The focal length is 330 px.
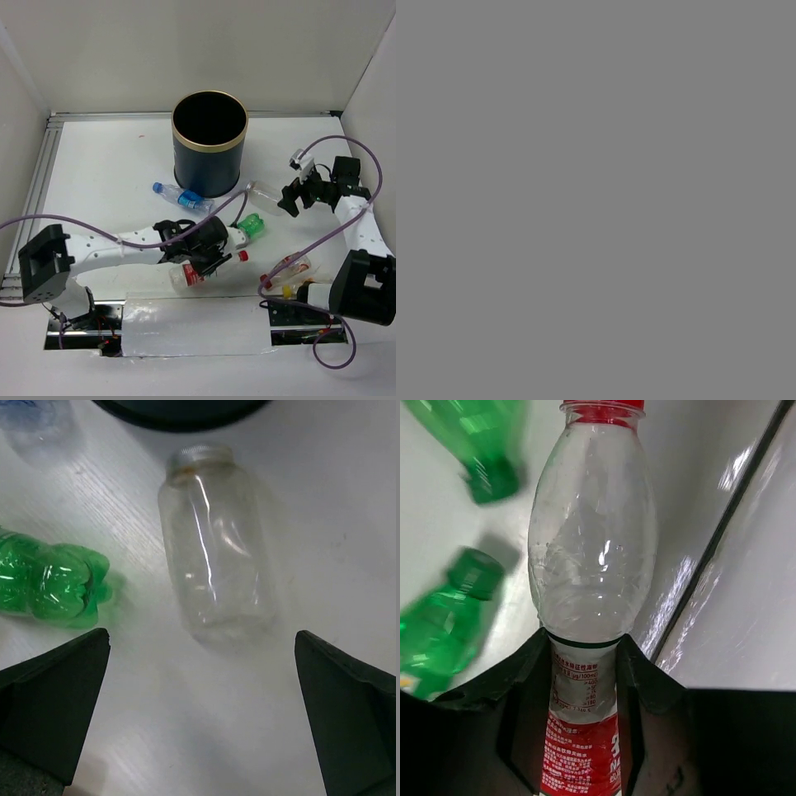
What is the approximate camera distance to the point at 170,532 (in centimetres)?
27.4

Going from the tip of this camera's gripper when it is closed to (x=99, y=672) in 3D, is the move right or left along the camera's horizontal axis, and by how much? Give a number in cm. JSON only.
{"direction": "left", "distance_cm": 4.4}

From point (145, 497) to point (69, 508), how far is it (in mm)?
65

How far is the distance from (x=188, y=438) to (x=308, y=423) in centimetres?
10.8

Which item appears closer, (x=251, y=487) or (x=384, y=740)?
(x=384, y=740)

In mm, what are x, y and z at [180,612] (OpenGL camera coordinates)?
(-15, -12, -271)

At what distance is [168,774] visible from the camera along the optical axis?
0.262 meters

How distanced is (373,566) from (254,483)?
0.413 feet

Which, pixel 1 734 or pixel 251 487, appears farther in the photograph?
pixel 251 487

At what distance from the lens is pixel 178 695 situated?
0.267 metres

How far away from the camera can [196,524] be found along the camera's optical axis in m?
0.262

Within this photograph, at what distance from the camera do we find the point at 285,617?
270mm

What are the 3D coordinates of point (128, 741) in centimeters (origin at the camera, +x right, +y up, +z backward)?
(-5.6, -11.7, -26.4)

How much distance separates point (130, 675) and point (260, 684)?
107 mm

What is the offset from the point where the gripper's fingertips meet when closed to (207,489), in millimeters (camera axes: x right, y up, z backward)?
(6, 94, -78)

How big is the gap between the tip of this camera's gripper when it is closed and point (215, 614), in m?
0.122

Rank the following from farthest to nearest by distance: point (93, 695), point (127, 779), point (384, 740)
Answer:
point (127, 779), point (93, 695), point (384, 740)

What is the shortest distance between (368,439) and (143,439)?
20.0cm

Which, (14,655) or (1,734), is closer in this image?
(1,734)

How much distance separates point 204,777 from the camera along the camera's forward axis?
26.2 centimetres

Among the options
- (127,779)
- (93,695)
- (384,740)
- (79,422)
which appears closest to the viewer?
(384,740)

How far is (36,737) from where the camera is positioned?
9.3 cm

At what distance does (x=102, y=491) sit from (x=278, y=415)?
0.556 feet

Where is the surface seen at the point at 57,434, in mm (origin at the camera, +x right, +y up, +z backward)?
(-122, 141, -282)

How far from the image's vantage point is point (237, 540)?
27.3 centimetres

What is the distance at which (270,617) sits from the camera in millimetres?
270

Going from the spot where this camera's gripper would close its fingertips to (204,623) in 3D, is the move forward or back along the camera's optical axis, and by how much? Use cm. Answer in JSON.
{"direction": "forward", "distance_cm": 12.1}
